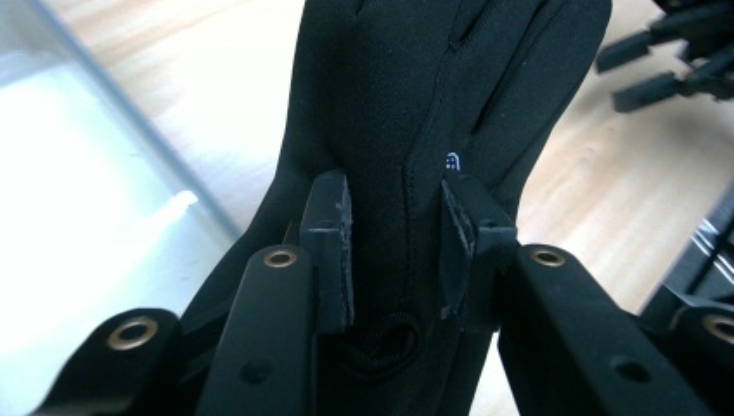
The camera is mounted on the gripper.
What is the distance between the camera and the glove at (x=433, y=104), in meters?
roughly 0.099 meters
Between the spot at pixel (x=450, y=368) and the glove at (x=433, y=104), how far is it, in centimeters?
roughly 7.6 centimeters
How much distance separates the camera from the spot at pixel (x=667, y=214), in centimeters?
roughly 34.0 centimeters
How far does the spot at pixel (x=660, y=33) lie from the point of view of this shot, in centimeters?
roughly 30.5 centimeters
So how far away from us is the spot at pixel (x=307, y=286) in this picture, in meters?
roughly 0.067 meters
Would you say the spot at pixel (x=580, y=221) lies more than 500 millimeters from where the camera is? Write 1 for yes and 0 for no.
0
